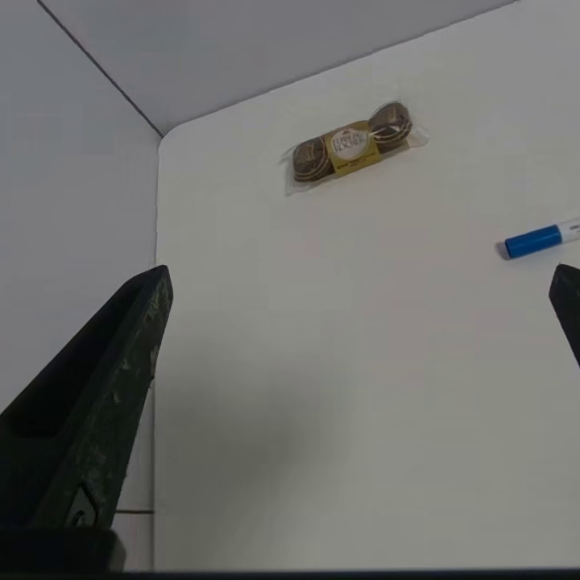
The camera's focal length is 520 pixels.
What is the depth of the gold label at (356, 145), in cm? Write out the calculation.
Real span ≈ 4.1 cm
Edge pixels: (329, 156), (373, 139)
Span in the image = √((373 − 329)² + (156 − 139)²) = 47 px
Distance = focal length × real span ÷ span in the image = 520 × 4.1 ÷ 47 = 45.4 cm
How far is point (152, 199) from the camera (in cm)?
54.1
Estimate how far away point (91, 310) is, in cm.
41.8
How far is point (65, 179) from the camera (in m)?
0.429
